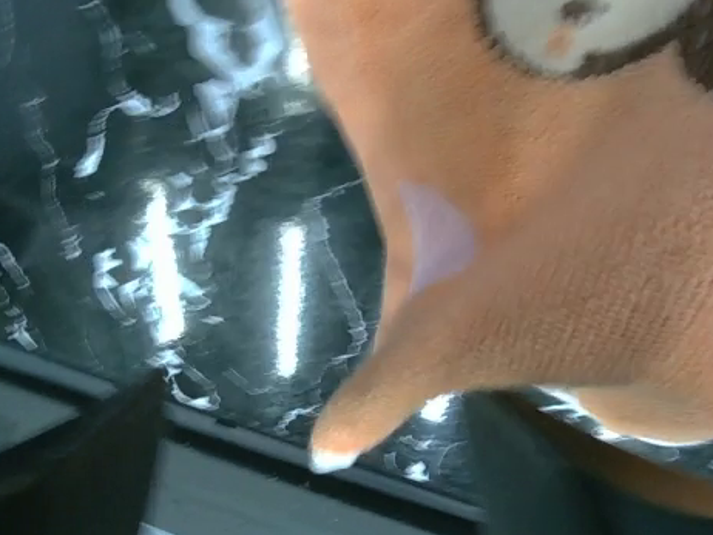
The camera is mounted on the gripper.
**How long would a straight line from the surface at [213, 37] to the surface at [349, 296] be (centimetres)? Leave out the unit.**
8.8

**From the camera's point of view, which is nearer: the surface at [346, 276] or the surface at [170, 429]?**
surface at [346, 276]

**Estimate the extra distance from the camera to the surface at [22, 313] compared with the surface at [349, 296]. Answer in centimetres. Leave out the unit.**
6.6

**How far back from the lens is the surface at [19, 504] (centimetres)? Leave out the unit.**
7.1

**Along the viewing direction, how far away is the surface at [290, 178] (centimetres)? Leave out the unit.**
17.4

**depth of the surface at [213, 37]
Answer in centimetres. Leave out the unit.**
15.2

